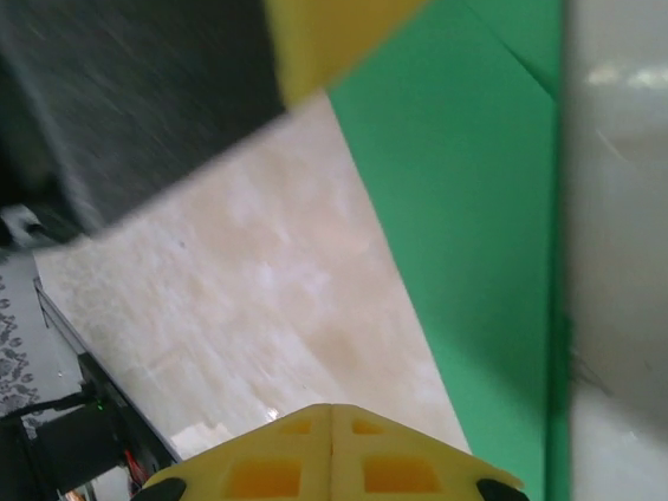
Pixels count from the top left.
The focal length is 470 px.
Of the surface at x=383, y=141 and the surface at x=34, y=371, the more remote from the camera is the surface at x=34, y=371.
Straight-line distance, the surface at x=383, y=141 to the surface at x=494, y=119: 3 cm.
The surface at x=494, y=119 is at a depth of 9 cm.
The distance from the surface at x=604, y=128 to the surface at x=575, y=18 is 2 cm.
